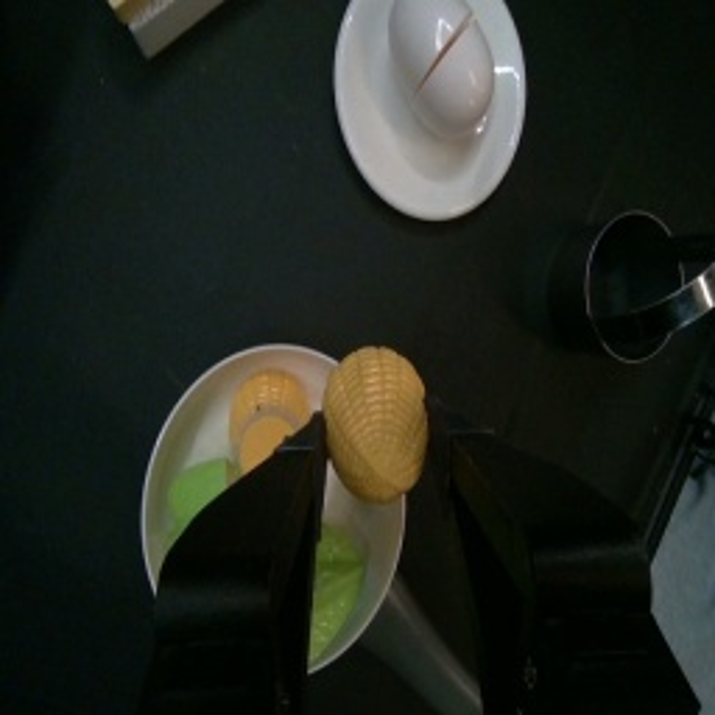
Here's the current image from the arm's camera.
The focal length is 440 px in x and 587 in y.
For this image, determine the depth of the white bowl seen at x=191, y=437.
Estimated at 0.213 m.

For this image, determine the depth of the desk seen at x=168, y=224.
Estimated at 0.213 m.

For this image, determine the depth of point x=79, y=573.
Estimated at 0.218 m.

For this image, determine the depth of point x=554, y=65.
Estimated at 0.240 m.

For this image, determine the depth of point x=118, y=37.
Estimated at 0.204 m.

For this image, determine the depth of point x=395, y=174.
Estimated at 0.223 m.

